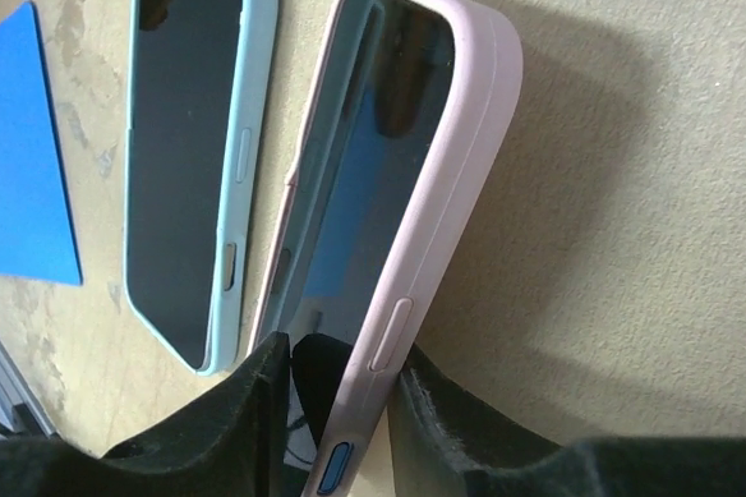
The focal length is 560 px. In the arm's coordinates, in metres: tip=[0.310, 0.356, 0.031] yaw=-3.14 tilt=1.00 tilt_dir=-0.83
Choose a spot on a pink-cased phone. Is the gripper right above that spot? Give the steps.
Pink-cased phone: at (486, 83)
Where the gripper would land: (381, 328)
Offset right in the image ≈ 0.050 m
Offset up in the image ≈ 0.060 m
Image right, in the arm's axes = (cos(yaw), sin(yaw)) = (cos(-3.14), sin(-3.14)) = (-1.000, -0.002)
Image up, in the arm's axes = (-sin(yaw), cos(yaw)) = (0.002, -1.000)
Move = offset right × image right + offset up × image up = 0.050 × (-1.000, -0.002) + 0.060 × (0.002, -1.000) = (-0.050, -0.060) m
Target = tip + move = (0.310, 0.356) + (-0.050, -0.060) = (0.260, 0.296) m
Distance to move = √((-0.050)² + (-0.060)²) = 0.078 m
Lined up (within 0.02 m)? 0.078 ≥ 0.02, so no
